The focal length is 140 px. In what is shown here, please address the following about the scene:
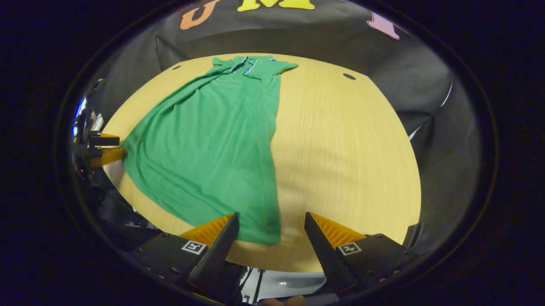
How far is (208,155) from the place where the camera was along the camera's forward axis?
17.5 centimetres

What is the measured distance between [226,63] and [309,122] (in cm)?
37.2

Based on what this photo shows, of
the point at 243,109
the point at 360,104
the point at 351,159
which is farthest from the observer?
the point at 360,104

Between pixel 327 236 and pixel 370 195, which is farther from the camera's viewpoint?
pixel 370 195

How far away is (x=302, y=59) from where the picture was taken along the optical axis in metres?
0.441

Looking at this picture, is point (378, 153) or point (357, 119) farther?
point (357, 119)

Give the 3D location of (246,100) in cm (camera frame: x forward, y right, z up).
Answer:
(23.8, -5.2, 12.2)

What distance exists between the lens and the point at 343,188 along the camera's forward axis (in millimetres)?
161

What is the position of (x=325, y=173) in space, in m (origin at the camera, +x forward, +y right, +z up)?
(0.172, 0.071, -0.025)

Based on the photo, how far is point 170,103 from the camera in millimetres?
223

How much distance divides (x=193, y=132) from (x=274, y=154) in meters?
0.141

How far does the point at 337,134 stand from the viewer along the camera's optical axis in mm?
209

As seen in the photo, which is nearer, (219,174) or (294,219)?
(294,219)

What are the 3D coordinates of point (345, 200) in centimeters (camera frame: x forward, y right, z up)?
(15.2, 9.4, -6.5)

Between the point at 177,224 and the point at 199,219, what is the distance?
4.1 centimetres

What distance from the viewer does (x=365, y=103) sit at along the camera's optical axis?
0.276 meters

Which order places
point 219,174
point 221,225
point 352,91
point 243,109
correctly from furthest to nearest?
point 352,91 → point 243,109 → point 219,174 → point 221,225

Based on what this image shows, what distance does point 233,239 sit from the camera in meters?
0.112

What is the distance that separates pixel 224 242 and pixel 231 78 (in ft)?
1.254

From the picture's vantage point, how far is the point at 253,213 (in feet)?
0.458

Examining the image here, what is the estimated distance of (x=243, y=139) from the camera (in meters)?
0.191

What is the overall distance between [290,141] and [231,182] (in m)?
0.103

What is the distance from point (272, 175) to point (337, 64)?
2.172 feet
